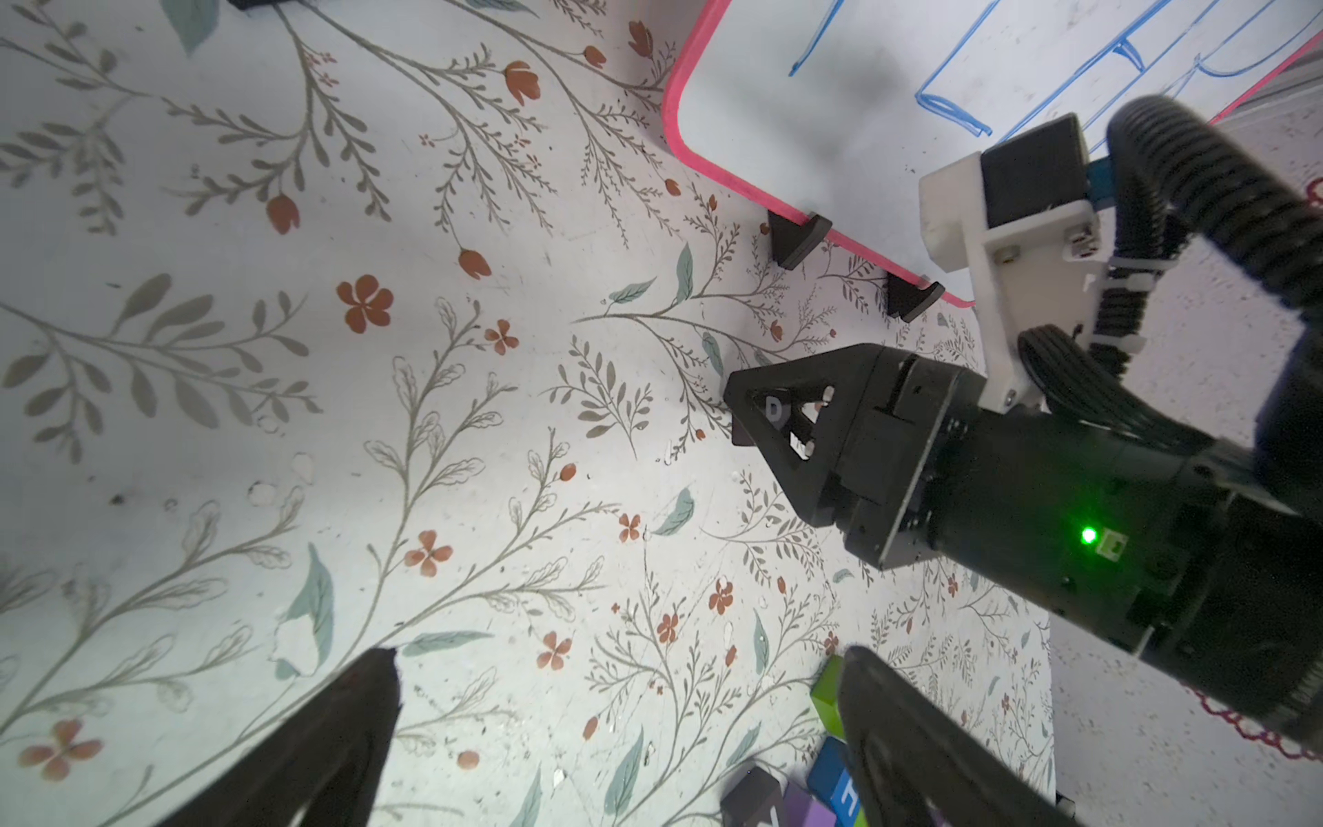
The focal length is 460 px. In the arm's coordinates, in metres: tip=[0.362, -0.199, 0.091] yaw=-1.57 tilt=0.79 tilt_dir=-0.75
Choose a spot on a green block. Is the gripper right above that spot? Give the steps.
Green block: pixel (824, 696)
Going straight down, the gripper lands at: (497, 572)
Gap right in the image ≈ 0.192 m
Gap up in the image ≈ -0.092 m
Image right, in the arm's axes = (cos(yaw), sin(yaw)) = (cos(-1.57), sin(-1.57)) = (0.001, -1.000)
Image up, in the arm's axes = (-sin(yaw), cos(yaw)) = (1.000, 0.001)
Move = gap right × image right + gap up × image up = 0.192 × (0.001, -1.000) + (-0.092) × (1.000, 0.001) = (-0.092, -0.192) m
New position = tip + move = (0.362, -0.199) + (-0.092, -0.192) = (0.270, -0.391) m
Length of the move = √((-0.092)² + (-0.192)²) = 0.213 m
Lined up (within 0.02 m)? 0.213 ≥ 0.02, so no
